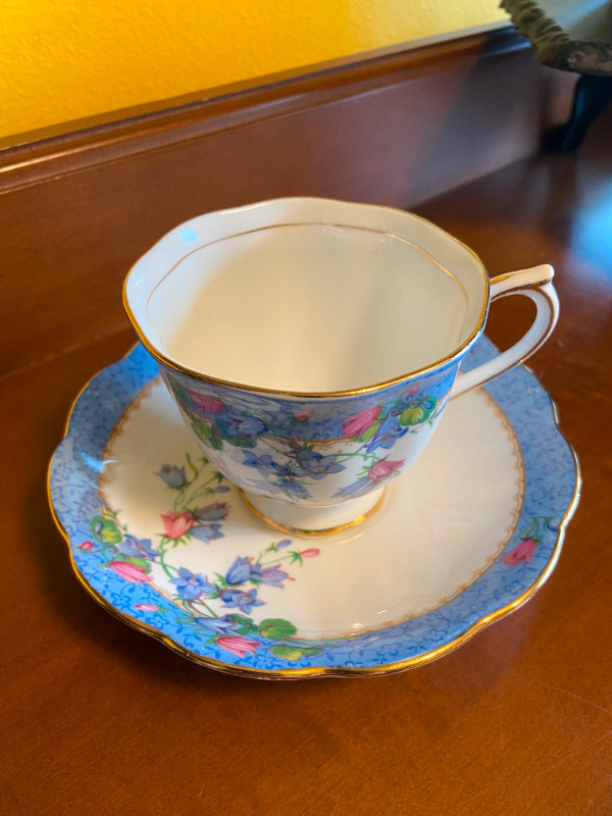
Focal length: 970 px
Input: Distance of the teacup handle @ (531,337) relative to the teacup foot @ (312,514)? Round it.
Output: 7 centimetres
Input: Tell me the width of the saucer @ (310,583) in the real world. Round it.
Output: 13 centimetres
Input: I want to know how far the teacup foot @ (312,514) is from the camera. Round it.
Output: 25 centimetres
